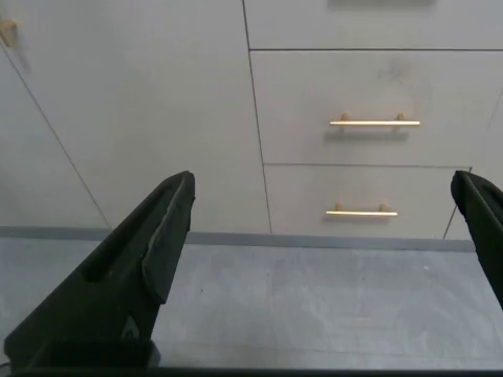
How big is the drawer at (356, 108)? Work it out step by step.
Real span ≈ 38.9 cm
Endpoints: (258, 108), (493, 108)
Span in the image = 493 - 258 = 235 px
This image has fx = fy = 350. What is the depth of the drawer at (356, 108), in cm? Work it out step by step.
Distance from the camera = focal length × real span / span in the image = 350 × 38.9 / 235 = 57.9 cm
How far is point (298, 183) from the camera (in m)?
0.692
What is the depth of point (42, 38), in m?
0.529
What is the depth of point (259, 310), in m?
0.768
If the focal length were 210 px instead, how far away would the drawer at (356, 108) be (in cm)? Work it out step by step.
Distance from the camera = focal length × real span / span in the image = 210 × 38.9 / 235 = 34.8 cm
